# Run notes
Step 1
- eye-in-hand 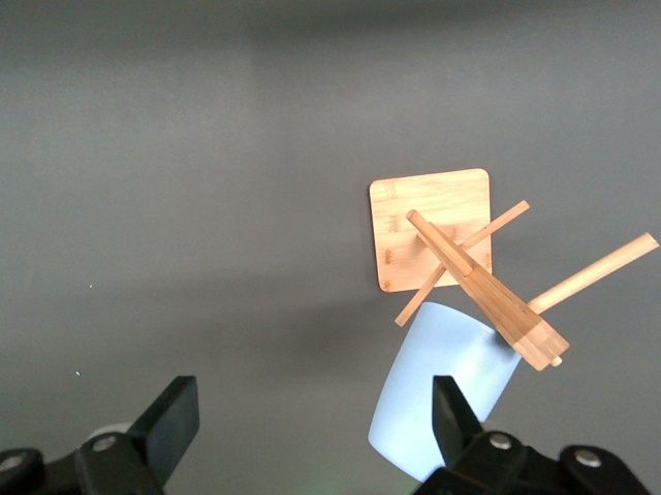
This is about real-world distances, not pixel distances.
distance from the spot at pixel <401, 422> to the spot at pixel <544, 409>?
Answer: about 19.0 inches
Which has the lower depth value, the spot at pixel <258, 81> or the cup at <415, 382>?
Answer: the cup at <415, 382>
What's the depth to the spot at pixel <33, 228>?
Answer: about 22.7 inches
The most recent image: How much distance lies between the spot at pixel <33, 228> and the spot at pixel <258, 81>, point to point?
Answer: about 15.5 inches
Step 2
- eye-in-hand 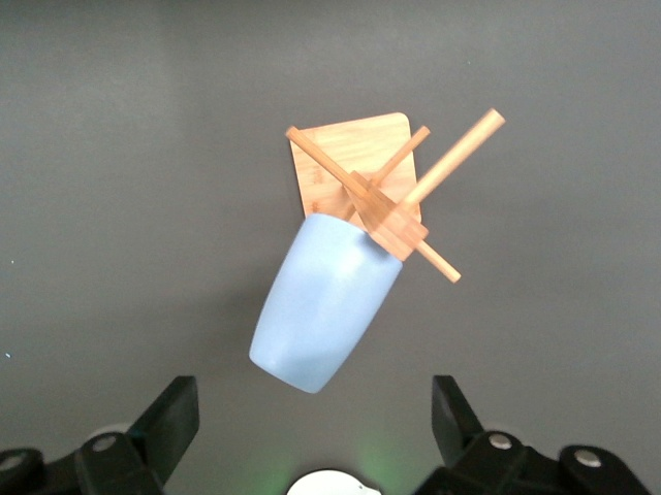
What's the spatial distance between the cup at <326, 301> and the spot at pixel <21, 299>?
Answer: about 22.3 inches
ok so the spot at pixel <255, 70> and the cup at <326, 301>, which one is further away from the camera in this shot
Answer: the spot at pixel <255, 70>
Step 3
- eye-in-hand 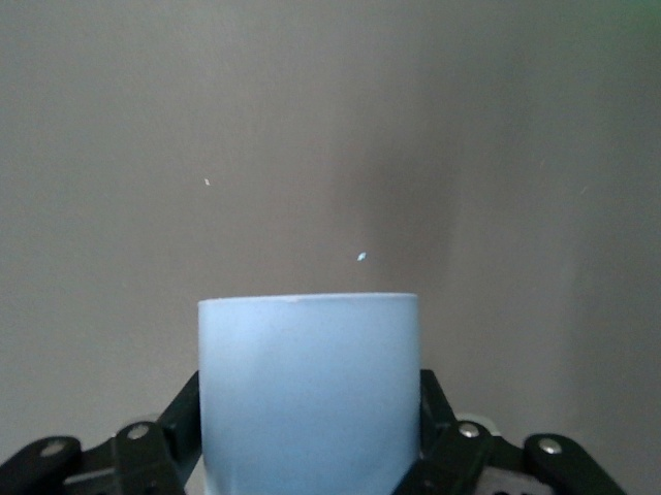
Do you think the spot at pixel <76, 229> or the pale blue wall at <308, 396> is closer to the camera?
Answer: the pale blue wall at <308, 396>
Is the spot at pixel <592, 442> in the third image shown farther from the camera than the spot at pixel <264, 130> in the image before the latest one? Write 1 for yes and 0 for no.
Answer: 0
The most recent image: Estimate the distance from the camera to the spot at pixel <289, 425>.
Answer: about 4.1 inches
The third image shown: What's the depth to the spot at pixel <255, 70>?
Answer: about 13.6 inches
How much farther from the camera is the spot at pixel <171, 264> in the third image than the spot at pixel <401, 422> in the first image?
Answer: 3.2 inches
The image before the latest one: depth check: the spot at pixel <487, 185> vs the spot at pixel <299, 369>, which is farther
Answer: the spot at pixel <487, 185>
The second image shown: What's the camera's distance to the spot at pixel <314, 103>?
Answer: about 21.1 inches
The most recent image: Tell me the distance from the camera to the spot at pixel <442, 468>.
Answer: about 3.4 inches
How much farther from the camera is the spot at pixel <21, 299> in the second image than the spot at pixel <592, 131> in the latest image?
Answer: 8.5 inches
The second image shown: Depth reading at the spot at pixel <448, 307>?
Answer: about 24.1 inches
